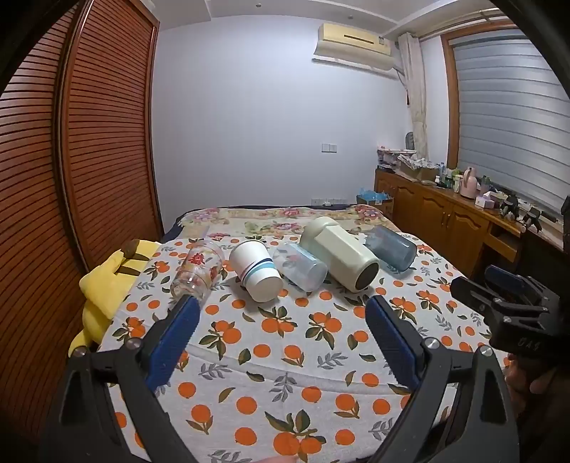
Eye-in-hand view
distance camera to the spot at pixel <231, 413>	6.3 in.
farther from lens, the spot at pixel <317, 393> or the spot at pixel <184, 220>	The spot at pixel <184, 220>.
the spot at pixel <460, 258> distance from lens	46.9 in.
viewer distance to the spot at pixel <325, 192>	93.8 in.
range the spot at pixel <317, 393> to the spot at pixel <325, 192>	91.9 in.
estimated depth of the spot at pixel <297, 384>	7.8 in.
